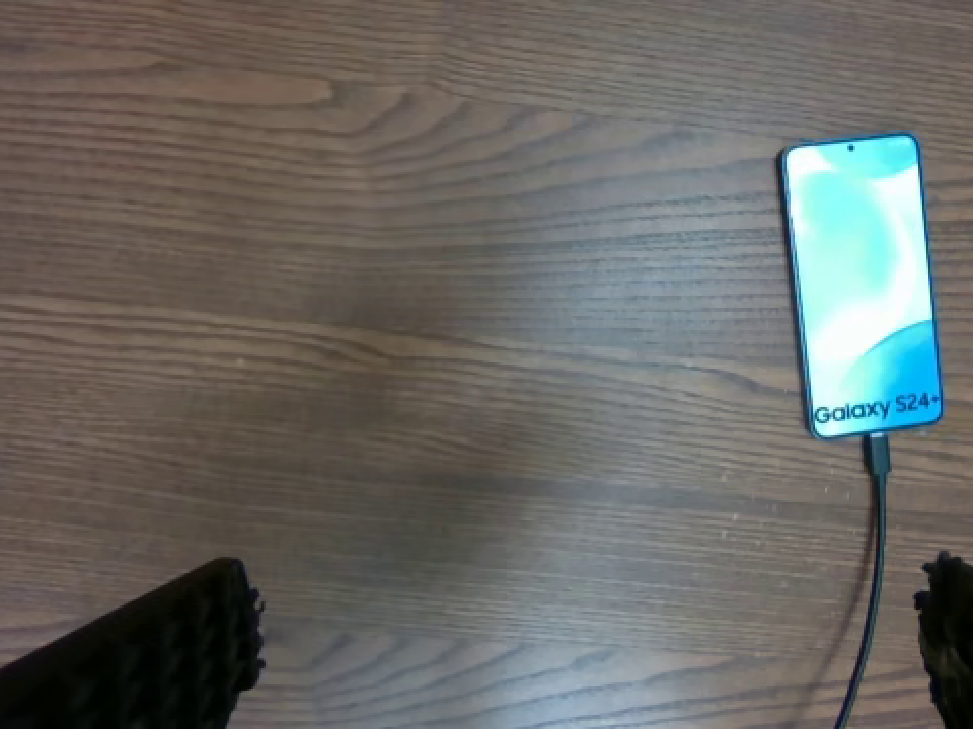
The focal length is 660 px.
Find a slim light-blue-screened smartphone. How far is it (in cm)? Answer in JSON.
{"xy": [852, 179], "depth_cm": 34.4}
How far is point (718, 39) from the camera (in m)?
0.343
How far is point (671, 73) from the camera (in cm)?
34.3
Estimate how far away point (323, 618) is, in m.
0.348
